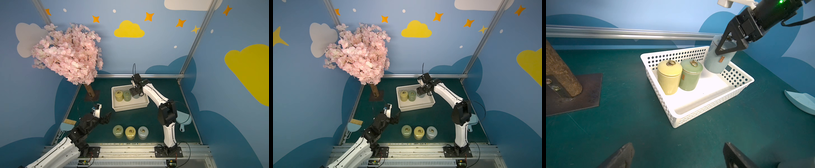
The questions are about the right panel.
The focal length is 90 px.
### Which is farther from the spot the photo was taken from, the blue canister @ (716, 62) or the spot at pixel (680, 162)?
The blue canister @ (716, 62) is further away.

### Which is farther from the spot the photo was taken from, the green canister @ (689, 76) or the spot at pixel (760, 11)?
The green canister @ (689, 76) is further away.

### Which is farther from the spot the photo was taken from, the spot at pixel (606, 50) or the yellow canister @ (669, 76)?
The spot at pixel (606, 50) is further away.

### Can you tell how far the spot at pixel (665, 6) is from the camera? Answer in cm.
Close to 42.6 cm.

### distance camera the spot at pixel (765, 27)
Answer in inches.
7.6 in.

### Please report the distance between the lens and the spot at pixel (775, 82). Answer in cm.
It's roughly 49.3 cm from the lens.

